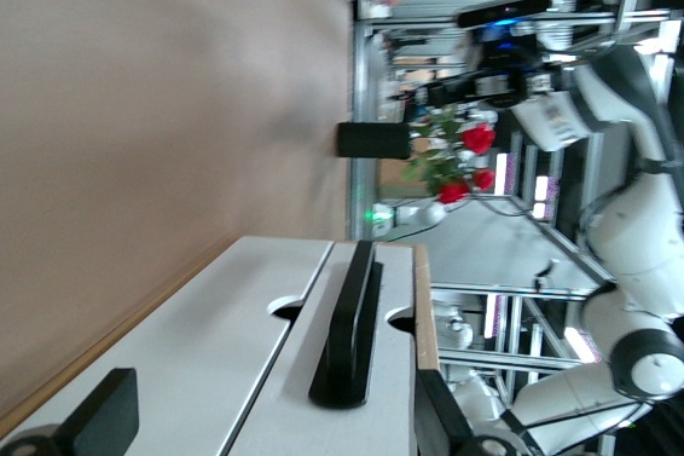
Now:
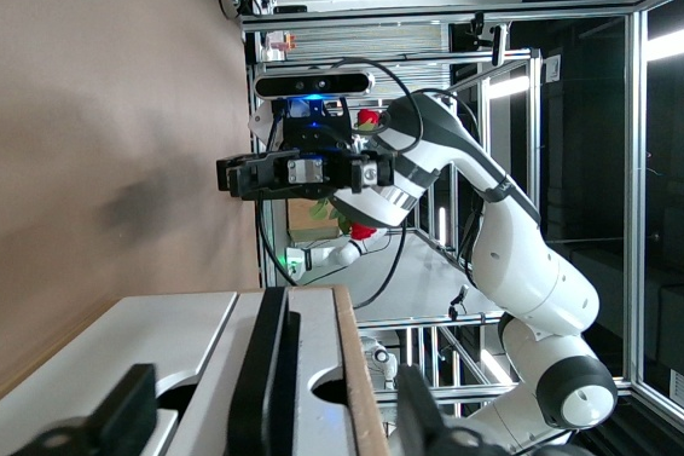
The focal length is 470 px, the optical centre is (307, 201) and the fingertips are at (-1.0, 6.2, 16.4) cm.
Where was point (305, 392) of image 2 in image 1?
[382, 321]
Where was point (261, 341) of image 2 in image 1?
[354, 279]
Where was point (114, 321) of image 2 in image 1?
[237, 253]
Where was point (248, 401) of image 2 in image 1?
[344, 316]
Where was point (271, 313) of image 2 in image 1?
[362, 261]
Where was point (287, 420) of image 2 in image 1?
[367, 337]
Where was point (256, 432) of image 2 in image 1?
[348, 339]
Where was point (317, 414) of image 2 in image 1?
[390, 336]
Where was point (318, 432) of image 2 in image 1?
[390, 347]
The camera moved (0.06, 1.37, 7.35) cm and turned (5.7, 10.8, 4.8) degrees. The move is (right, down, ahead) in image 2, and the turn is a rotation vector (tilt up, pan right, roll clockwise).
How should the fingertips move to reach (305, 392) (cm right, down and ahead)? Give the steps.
In image 1: (382, 321)
Lens distortion: small
Without the rotation = (382, 321) rotated by (-5.7, -10.8, -4.8) degrees = (306, 367)
Shift in y = 367 − 392 = -25 px
Pixels from centre = 367 − 201 = 166 px
Depth = (focal length × move down − pixels from centre × move ahead) ÷ shift = (470 × 1.37 − 166 × 7.35) ÷ (-25) = (643.9 − 1220.1) ÷ (-25) = -576.2 ÷ (-25) = 23.0 cm
Right of the camera = (x − centre x) × depth ÷ focal length = (305 − 307) × 23.0 ÷ 470 = -0.1 cm
Down from the camera = (y − centre y) × depth ÷ focal length = (392 − 201) × 23.0 ÷ 470 = 9.3 cm
Offset = (right, down, depth) − fingertips = (-0.1, 9.3, 23.0) − (-1.0, 6.2, 16.4) = (0.9, 3.1, 6.6) cm
Between the fingers? no
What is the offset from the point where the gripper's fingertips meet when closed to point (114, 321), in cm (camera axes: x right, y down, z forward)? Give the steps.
In image 1: (237, 253)
Lens distortion: small
Without the rotation = (237, 253) rotated by (-5.7, -10.8, -4.8) degrees = (148, 315)
Shift in x = 148 − 114 = 34 px
Pixels from centre = 148 − 307 = -159 px
Depth = (focal length × move right − pixels from centre × move ahead) ÷ shift = (470 × 0.06 − (-159) × 7.35) ÷ 34 = (28.2 − (-1168.65)) ÷ 34 = 1196.85 ÷ 34 = 35.2 cm
Right of the camera = (x − centre x) × depth ÷ focal length = (114 − 307) × 35.2 ÷ 470 = -14.5 cm
Down from the camera = (y − centre y) × depth ÷ focal length = (321 − 201) × 35.2 ÷ 470 = 9.0 cm
Offset = (right, down, depth) − fingertips = (-14.5, 9.0, 35.2) − (-1.0, 6.2, 16.4) = (-13.5, 2.8, 18.8) cm
Between the fingers? no
